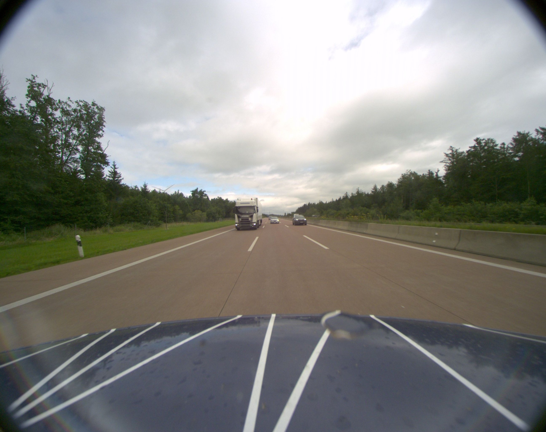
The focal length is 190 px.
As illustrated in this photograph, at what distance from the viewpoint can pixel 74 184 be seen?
129 ft

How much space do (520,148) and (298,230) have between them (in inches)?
2975

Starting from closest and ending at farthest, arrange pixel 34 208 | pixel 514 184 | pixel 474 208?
pixel 34 208
pixel 474 208
pixel 514 184

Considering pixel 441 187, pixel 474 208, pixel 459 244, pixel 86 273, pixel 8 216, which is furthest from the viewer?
pixel 441 187

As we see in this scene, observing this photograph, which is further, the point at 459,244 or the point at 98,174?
the point at 98,174

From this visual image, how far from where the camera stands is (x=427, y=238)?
29.1ft

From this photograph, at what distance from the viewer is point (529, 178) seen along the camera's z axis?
49.2 meters

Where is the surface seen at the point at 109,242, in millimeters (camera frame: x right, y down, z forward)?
(-17515, 2611, 20421)

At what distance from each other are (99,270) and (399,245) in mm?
12784

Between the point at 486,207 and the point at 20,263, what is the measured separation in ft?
221

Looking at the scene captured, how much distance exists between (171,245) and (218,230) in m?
11.7

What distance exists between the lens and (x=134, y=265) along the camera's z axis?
7206 millimetres

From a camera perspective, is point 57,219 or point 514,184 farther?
point 514,184

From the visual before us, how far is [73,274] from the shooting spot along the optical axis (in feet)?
20.4

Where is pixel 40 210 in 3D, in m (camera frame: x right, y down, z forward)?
(-38.22, -1.19, 31.36)

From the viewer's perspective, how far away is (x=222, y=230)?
24220 mm

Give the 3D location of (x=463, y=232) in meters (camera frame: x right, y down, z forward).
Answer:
(7.48, 0.58, 7.57)

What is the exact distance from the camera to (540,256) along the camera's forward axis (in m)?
5.16

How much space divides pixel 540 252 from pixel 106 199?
191 feet

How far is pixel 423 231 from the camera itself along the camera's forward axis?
916 cm

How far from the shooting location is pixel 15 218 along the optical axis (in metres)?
27.6

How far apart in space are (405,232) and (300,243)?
5713 millimetres

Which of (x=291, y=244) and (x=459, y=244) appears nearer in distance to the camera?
(x=459, y=244)
